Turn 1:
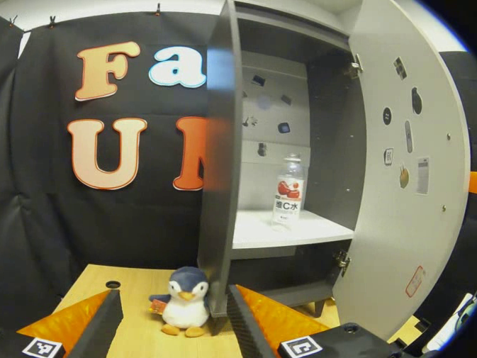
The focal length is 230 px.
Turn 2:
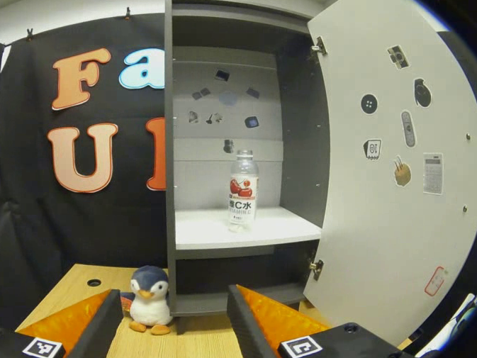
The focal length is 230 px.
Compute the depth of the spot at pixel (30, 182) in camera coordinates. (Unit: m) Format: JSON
{"estimate_m": 0.65}
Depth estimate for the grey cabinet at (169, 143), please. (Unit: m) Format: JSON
{"estimate_m": 0.36}
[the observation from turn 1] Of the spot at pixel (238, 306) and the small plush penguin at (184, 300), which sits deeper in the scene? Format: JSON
{"estimate": "small plush penguin at (184, 300)"}
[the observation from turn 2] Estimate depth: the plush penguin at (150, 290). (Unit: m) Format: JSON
{"estimate_m": 0.43}
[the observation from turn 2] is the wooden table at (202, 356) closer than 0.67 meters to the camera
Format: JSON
{"estimate": true}
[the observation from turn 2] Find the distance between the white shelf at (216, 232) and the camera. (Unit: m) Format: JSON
{"estimate_m": 0.47}
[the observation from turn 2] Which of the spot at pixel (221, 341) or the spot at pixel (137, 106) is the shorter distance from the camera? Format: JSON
{"estimate": "spot at pixel (221, 341)"}
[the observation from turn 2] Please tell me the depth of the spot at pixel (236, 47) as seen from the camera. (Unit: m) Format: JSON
{"estimate_m": 0.65}
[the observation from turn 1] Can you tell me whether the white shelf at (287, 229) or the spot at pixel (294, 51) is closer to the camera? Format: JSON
{"estimate": "white shelf at (287, 229)"}
